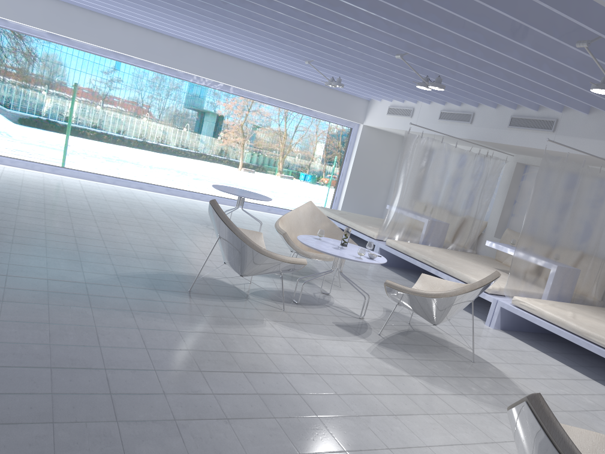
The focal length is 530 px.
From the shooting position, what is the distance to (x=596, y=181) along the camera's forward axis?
18.6 ft

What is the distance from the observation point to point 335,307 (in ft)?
15.7

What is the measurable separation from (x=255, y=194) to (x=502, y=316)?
3510 millimetres

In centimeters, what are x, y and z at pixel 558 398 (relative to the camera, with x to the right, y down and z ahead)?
(188, 126, 390)

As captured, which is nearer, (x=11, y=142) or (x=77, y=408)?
(x=77, y=408)

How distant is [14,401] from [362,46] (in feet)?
15.7

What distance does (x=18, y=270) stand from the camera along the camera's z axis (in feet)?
12.2

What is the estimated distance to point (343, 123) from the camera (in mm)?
10023

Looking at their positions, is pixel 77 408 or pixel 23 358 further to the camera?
pixel 23 358

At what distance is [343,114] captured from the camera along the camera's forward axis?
9.82 metres

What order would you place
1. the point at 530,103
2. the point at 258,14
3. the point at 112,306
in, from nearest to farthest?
the point at 112,306
the point at 258,14
the point at 530,103

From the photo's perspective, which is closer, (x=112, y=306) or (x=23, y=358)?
(x=23, y=358)

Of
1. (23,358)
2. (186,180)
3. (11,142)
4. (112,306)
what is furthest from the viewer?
(186,180)

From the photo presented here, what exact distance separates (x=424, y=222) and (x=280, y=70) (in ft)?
12.0

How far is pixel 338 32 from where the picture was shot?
5.21m

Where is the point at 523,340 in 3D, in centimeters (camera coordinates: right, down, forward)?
(220, 113, 528)

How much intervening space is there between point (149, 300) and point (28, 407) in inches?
62.7

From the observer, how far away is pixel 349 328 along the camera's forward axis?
428cm

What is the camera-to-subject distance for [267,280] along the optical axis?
16.7ft

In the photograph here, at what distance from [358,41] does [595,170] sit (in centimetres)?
285

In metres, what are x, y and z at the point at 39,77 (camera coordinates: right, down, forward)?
(-4.50, -2.56, 9.13)

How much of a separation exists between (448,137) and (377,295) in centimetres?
362

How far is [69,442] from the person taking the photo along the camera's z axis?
205 cm
